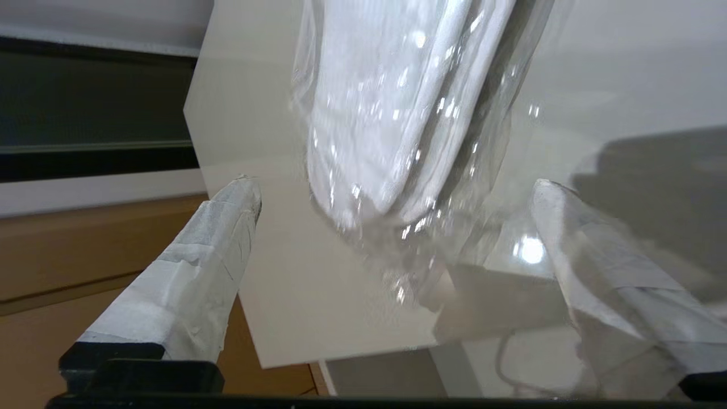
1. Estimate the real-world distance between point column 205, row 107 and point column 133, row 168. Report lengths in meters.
About 0.368 m apart.
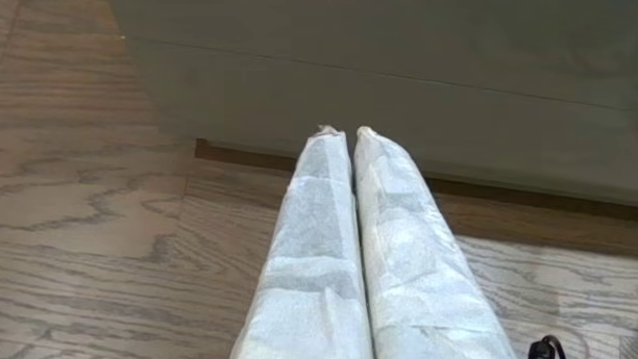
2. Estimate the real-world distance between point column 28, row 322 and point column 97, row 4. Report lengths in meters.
About 0.469 m apart.
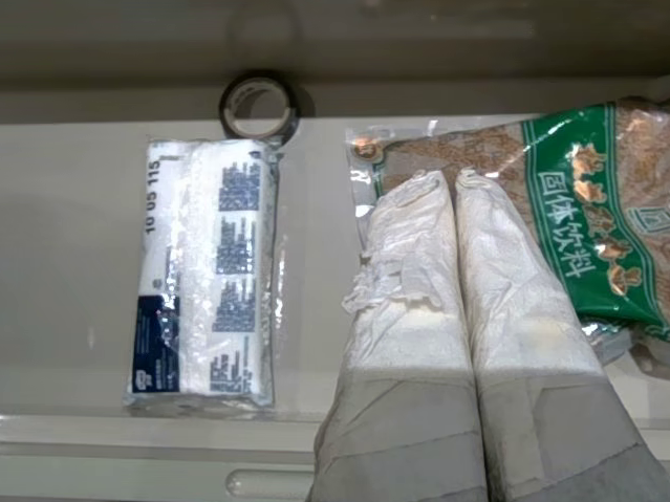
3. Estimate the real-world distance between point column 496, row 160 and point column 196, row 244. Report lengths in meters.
About 0.215 m apart.
